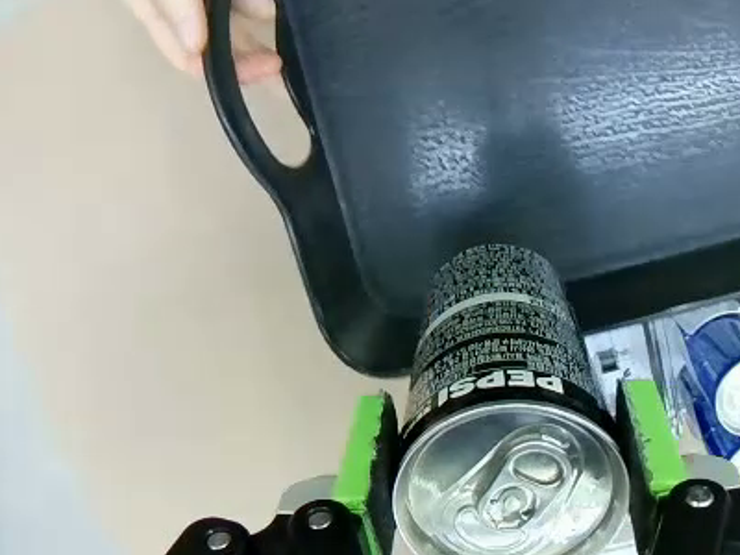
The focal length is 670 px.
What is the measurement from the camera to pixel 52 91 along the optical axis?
1.709ft

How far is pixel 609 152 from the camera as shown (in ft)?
0.948

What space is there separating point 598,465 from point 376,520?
45 mm

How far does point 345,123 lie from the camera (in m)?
0.312

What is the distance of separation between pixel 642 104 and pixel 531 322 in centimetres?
16.9

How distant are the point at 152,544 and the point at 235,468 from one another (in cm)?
15.7

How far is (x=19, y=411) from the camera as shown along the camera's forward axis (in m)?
1.728

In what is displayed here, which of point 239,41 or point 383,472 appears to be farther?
point 239,41

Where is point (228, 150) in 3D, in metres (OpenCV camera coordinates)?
(-0.110, -0.096, 0.502)

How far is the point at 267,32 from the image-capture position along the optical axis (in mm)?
303

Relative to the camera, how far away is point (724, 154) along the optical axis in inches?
10.93

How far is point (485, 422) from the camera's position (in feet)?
0.424

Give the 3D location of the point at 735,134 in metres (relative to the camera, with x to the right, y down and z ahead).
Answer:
(0.168, -0.066, 0.274)

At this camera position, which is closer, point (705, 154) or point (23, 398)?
point (705, 154)

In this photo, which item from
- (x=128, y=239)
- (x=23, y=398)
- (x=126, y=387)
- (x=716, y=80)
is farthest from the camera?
(x=23, y=398)

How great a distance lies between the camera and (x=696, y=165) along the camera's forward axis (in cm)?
28.2

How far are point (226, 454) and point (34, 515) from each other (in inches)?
66.51

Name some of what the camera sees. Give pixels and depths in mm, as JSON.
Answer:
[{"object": "tray", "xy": [605, 28], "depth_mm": 274}, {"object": "Pepsi can", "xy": [504, 398], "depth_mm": 126}]
